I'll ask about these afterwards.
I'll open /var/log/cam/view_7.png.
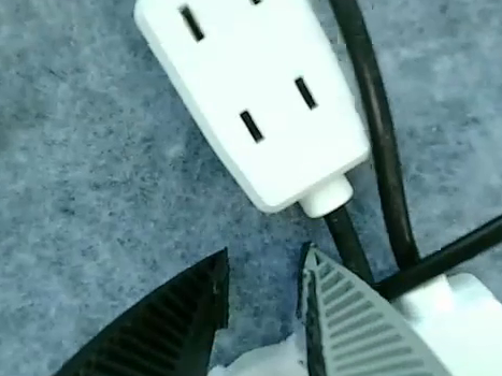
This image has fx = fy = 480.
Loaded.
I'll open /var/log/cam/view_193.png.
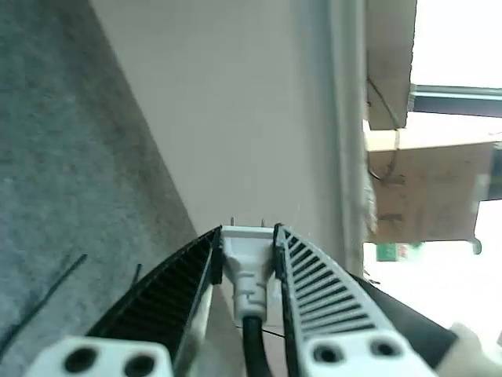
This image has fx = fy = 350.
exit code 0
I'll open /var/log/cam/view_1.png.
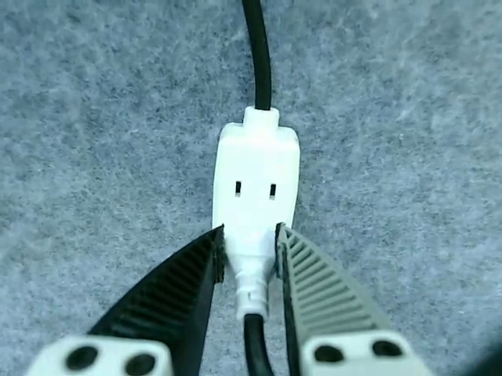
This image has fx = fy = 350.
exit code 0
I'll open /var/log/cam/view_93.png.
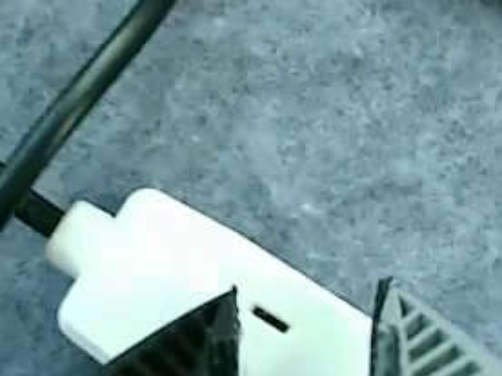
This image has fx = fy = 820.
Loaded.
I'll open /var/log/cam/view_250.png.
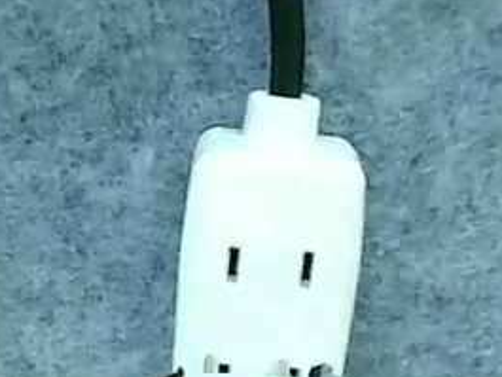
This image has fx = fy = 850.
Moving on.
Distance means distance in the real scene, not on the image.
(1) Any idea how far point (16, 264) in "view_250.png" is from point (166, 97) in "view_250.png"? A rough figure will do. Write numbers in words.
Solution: Four centimetres.
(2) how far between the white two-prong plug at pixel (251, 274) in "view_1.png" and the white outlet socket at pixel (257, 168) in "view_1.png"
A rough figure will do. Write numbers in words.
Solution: Four centimetres.
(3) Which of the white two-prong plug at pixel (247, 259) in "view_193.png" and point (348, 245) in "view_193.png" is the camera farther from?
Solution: Point (348, 245) in "view_193.png".
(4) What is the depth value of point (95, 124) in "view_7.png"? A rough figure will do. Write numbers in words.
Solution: Twelve centimetres.
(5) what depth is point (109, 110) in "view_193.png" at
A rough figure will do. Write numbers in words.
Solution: Forty-one centimetres.
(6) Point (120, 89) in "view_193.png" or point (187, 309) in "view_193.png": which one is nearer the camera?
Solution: Point (187, 309) in "view_193.png".
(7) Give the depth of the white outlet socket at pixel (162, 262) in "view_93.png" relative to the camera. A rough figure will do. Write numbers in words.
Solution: Fourteen centimetres.
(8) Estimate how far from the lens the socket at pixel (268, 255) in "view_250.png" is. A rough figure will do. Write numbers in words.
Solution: Fourteen centimetres.
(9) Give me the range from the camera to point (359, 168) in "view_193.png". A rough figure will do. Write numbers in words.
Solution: Forty-five centimetres.
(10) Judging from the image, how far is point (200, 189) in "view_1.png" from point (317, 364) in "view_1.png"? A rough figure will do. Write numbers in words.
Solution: Eight centimetres.
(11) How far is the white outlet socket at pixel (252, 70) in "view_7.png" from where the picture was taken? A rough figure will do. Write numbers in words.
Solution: Eleven centimetres.
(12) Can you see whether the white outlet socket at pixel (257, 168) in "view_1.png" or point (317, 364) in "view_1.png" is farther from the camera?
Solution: The white outlet socket at pixel (257, 168) in "view_1.png".
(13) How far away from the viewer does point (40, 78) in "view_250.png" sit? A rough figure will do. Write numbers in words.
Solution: Fifteen centimetres.
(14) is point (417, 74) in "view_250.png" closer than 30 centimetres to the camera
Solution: Yes.
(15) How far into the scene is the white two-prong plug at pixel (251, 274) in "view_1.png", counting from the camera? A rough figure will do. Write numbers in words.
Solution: Twelve centimetres.
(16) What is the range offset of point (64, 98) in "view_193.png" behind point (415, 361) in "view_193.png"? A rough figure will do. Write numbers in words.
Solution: Twenty-six centimetres.
